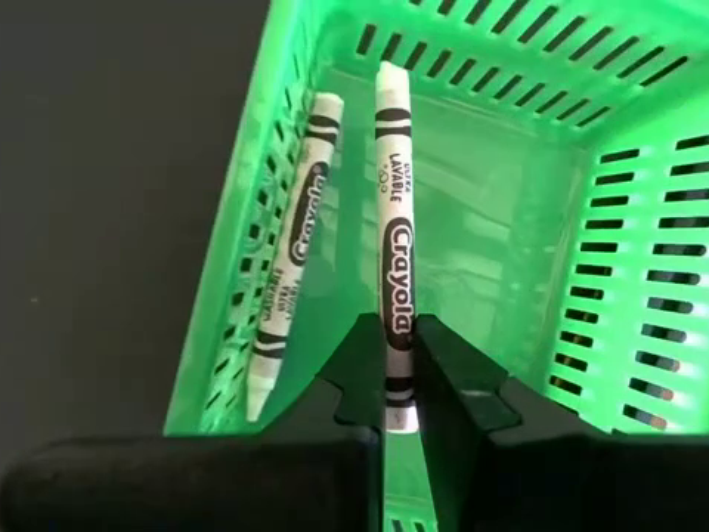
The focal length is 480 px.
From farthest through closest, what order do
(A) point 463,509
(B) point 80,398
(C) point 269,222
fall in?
(B) point 80,398, (C) point 269,222, (A) point 463,509

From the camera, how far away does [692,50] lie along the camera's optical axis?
110 mm

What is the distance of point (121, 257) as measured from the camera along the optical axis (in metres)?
0.131

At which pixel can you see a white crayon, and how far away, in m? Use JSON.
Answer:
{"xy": [392, 266], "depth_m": 0.108}

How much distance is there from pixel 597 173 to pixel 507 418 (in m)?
0.111

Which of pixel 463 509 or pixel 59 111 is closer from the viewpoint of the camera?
pixel 463 509

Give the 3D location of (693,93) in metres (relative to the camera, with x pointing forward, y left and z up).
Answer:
(0.120, -0.086, 0.044)

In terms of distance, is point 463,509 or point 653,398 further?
point 653,398

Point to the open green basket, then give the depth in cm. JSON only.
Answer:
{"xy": [652, 222], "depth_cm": 12.8}

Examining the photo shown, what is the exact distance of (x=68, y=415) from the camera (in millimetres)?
130

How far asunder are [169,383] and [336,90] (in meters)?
0.096

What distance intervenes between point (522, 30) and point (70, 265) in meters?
0.130

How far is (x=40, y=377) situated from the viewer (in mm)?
128

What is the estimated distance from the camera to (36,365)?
0.420 feet

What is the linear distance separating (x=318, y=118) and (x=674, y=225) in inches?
3.88

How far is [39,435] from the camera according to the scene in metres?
0.129

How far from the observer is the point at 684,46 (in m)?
0.109

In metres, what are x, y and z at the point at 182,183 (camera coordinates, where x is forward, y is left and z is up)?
(0.134, 0.048, 0.023)

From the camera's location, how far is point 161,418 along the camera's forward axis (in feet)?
0.445
